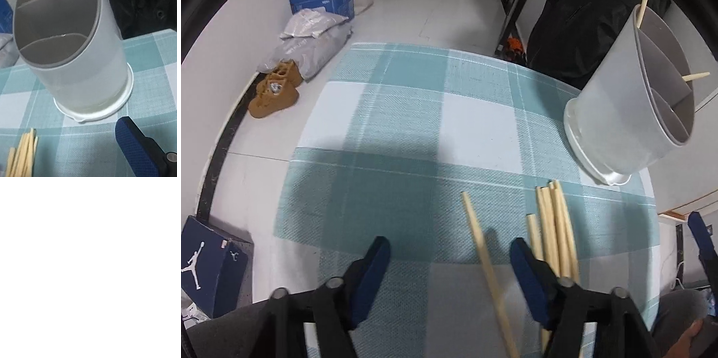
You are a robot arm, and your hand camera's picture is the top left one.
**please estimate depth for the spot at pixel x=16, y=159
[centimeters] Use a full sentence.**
The camera sees the spot at pixel x=16, y=159 at a depth of 21.7 cm.

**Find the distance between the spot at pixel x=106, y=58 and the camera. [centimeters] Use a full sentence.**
The spot at pixel x=106, y=58 has a depth from the camera of 17.2 cm.

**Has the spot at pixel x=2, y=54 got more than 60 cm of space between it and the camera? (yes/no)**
Yes

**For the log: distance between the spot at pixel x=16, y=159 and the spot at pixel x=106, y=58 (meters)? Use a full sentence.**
Measured point to point, the spot at pixel x=16, y=159 and the spot at pixel x=106, y=58 are 0.168 m apart.

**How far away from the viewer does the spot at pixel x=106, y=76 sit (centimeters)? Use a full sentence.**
The range from the camera to the spot at pixel x=106, y=76 is 18.5 cm.

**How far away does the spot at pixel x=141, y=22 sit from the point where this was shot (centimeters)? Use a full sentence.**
The spot at pixel x=141, y=22 sits 38.5 cm from the camera.

